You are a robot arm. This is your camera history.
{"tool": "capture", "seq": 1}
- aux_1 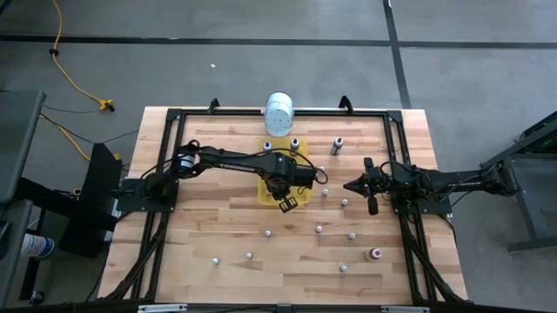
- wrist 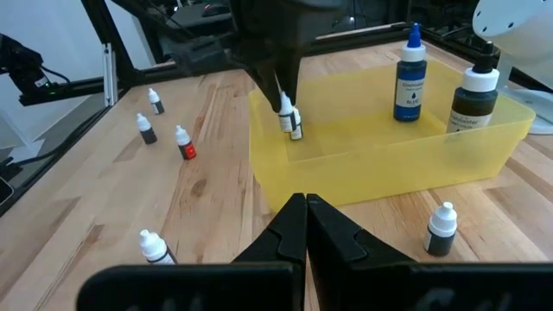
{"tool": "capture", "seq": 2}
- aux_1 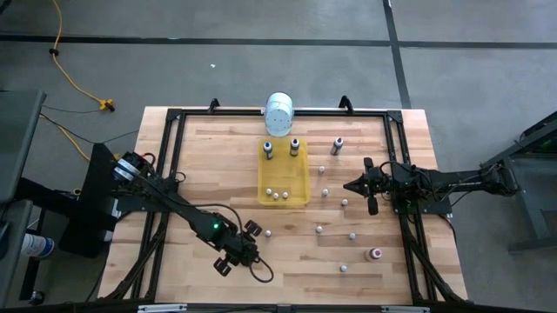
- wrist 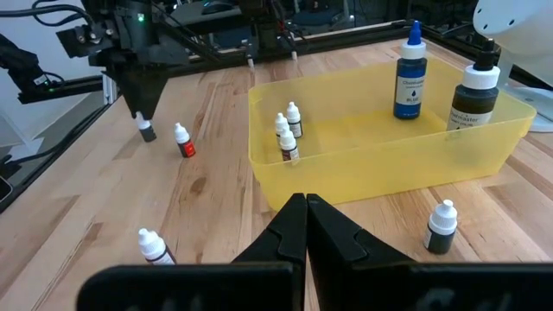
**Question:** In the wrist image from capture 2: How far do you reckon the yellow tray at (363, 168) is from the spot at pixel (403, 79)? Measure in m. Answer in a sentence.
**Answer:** The estimated distance from the spot at pixel (403, 79) to the yellow tray at (363, 168) is 0.173 m.

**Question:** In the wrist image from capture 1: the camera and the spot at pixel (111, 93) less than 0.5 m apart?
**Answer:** no

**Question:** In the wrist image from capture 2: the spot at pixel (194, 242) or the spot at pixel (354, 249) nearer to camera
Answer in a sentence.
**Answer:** Checking the spot at pixel (194, 242) against the spot at pixel (354, 249), the one with less depth is the spot at pixel (354, 249).

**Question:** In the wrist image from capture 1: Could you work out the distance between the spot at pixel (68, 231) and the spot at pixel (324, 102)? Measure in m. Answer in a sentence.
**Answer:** distance from the spot at pixel (68, 231) to the spot at pixel (324, 102) is roughly 0.351 m

